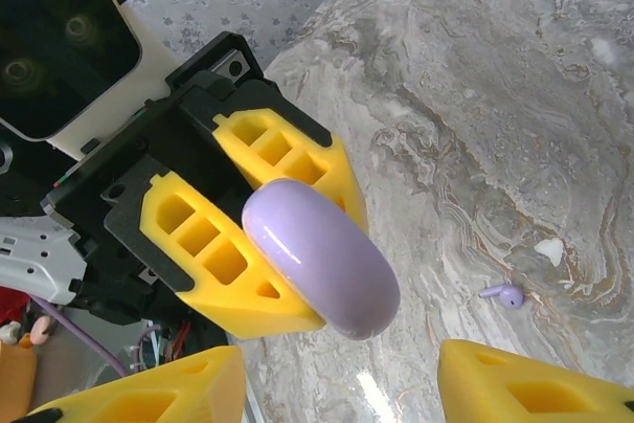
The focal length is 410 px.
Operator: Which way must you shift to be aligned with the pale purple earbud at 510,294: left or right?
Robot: Right.
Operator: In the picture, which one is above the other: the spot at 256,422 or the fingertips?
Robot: The fingertips.
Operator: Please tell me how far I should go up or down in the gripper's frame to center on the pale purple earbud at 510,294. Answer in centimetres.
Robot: 11cm down.
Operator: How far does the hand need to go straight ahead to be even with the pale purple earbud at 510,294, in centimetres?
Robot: 17cm.
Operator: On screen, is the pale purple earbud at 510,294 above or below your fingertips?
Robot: Above.
